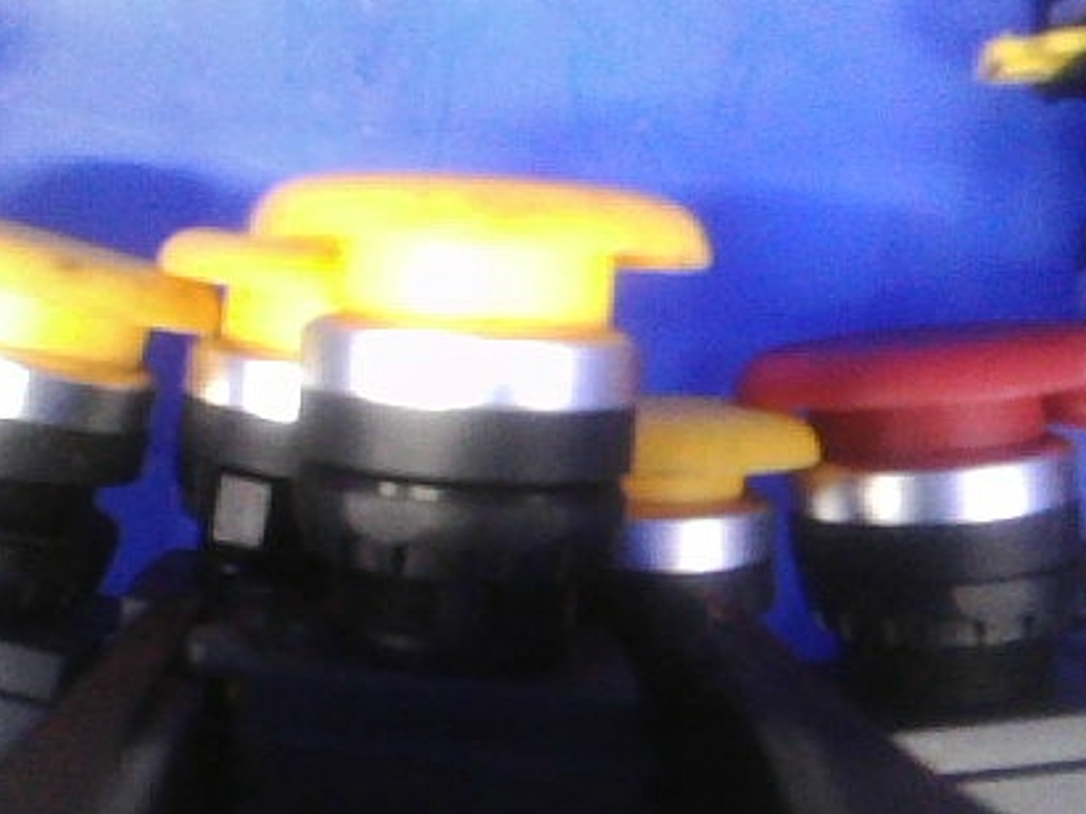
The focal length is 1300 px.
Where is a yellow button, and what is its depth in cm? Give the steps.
Position in the image: (56, 301)
Edges: (10, 352), (44, 233)
Apparent span = sqrt((44 - 10)^2 + (352 - 233)^2) = 124 px
Physical span: about 1.2 cm
Depth = focal length * physical span / apparent span = 1300 * 1.2 / 124 = 12.6 cm
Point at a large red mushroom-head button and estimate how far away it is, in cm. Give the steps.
Position in the image: (894, 399)
Edges: (928, 331), (937, 462)
Apparent span = sqrt((937 - 928)^2 + (462 - 331)^2) = 131 px
Physical span: about 1.3 cm
Depth = focal length * physical span / apparent span = 1300 * 1.3 / 131 = 12.9 cm
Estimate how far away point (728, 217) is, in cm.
15.6
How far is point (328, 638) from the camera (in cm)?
10.1
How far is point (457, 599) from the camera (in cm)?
9.6
